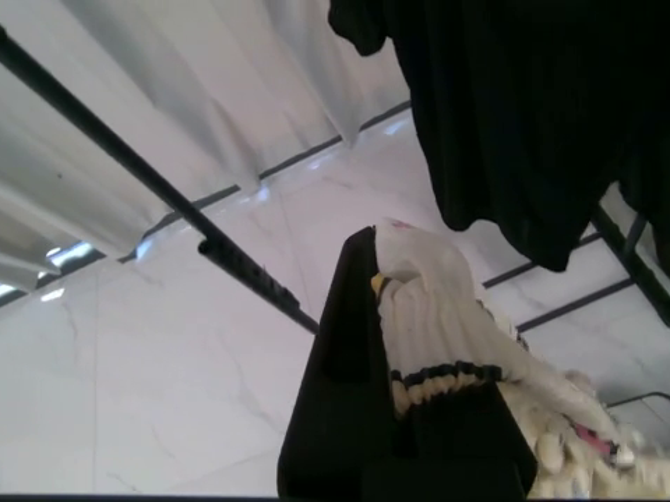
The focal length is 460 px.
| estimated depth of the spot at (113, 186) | 159 cm. |
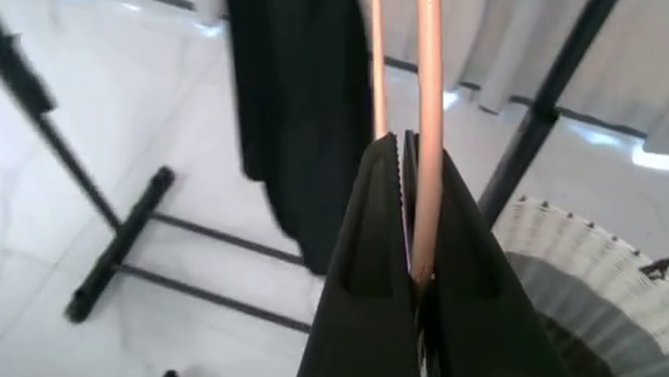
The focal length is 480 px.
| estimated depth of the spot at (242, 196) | 126 cm. |
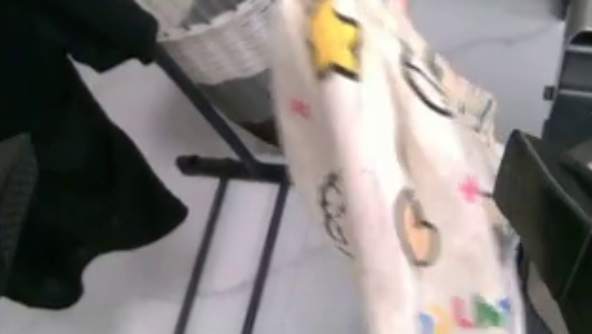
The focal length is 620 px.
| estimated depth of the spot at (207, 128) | 142 cm. |
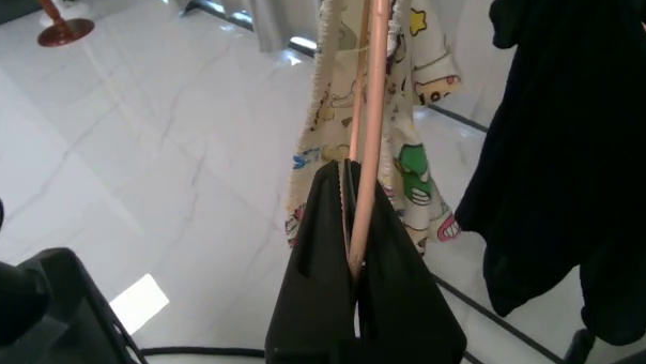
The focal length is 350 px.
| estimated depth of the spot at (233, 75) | 199 cm. |
